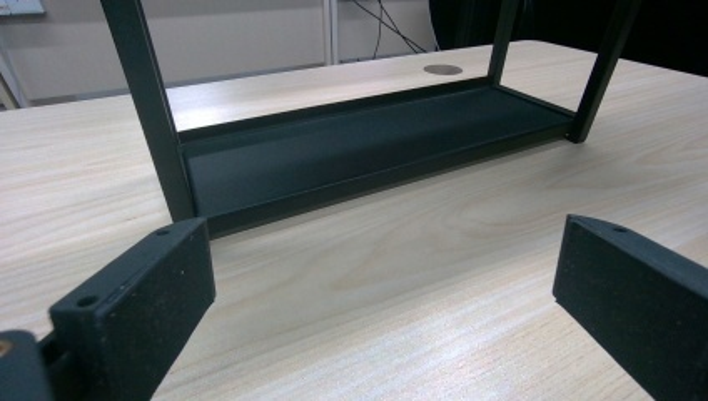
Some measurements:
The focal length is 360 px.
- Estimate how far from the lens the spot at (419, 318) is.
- 5 inches
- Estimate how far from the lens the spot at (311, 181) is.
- 7 inches
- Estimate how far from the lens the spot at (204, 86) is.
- 13 inches
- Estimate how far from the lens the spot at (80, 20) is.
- 44 inches
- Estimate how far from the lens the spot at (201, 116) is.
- 11 inches
